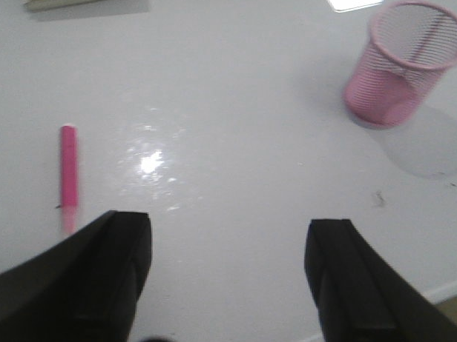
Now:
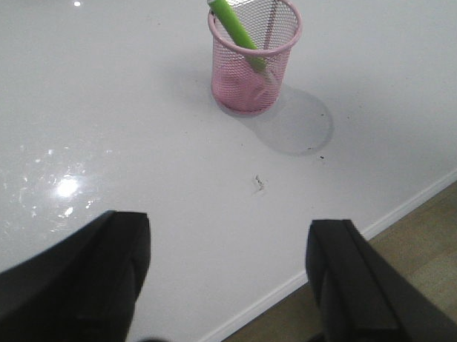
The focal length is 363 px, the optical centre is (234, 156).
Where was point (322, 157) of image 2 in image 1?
[453, 184]
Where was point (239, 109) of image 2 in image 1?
[370, 119]
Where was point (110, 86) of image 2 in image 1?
[245, 78]
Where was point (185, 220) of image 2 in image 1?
[299, 219]
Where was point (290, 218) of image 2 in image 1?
[410, 241]
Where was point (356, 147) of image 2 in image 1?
out of view
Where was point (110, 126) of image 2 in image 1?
[241, 115]
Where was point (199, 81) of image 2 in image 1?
[330, 85]
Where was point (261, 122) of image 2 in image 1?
[390, 137]
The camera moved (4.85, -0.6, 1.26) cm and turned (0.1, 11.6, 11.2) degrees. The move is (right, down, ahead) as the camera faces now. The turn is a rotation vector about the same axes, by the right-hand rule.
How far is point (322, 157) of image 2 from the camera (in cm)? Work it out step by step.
Same point in image 1: (453, 184)
Lens distortion: small
With the camera's turn undone = (453, 184) rotated by (-0.1, -11.6, -11.2) degrees = (364, 150)
Disparity in x = 364 - 322 = 42 px
Pixels from centre = 364 - 234 = 130 px
Depth = (focal length * move right - pixels from centre * move ahead) / disparity = (363 * 4.85 - 130 * 1.26) / 42 = (1760.55 - 163.8) / 42 = 1596.75 / 42 = 38.0 cm
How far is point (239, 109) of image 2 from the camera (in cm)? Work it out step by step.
Same point in image 1: (370, 119)
Lens distortion: small
With the camera's turn undone = (370, 119) rotated by (-0.1, -11.6, -11.2) degrees = (282, 104)
Disparity in x = 282 - 239 = 43 px
Pixels from centre = 282 - 234 = 48 px
Depth = (focal length * move right - pixels from centre * move ahead) / disparity = (363 * 4.85 - 48 * 1.26) / 43 = (1760.55 - 60.48) / 43 = 1700.07 / 43 = 39.5 cm
